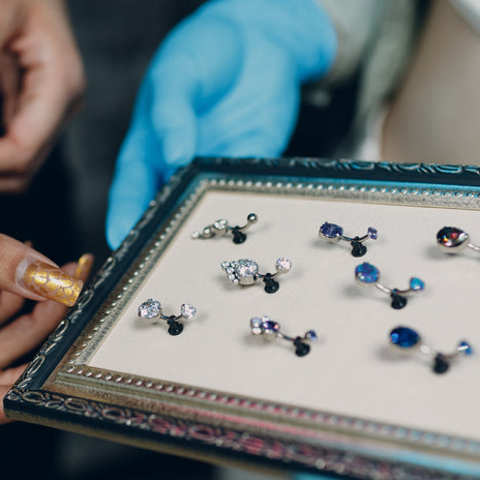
Prompt: I'm wondering how far the ornate picture frame at (354,328) is from the navel piercing jewelry at (416,340). Roughly is fine. Tell me briefly.
Response: Roughly 2 centimeters in a straight line.

Prompt: What depth would a depth sensor at the camera report for the navel piercing jewelry at (416,340)? Roughly is fine. Tell me briefly.
Response: 19 centimeters from the camera.

Prompt: Would the ornate picture frame at (354,328) be more than 10 centimeters from the camera in this shot?
Response: yes

Prompt: How far away does the surface at (388,306) sit from the point where this was shot? Roughly is fine. Answer in a sentence.
Response: The camera is 21 centimeters from the surface at (388,306).

Prompt: Does the surface at (459,357) fall at a range of less than 9.4 centimeters from the camera?
Response: no

Prompt: What depth does the camera see the surface at (275,377) at? Roughly is fine. Answer in a sentence.
Response: I'd say 19 centimeters.

Prompt: Estimate how far from the lens the surface at (245,362) is. Roughly is fine. Tell me briefly.
Response: Roughly 20 centimeters.

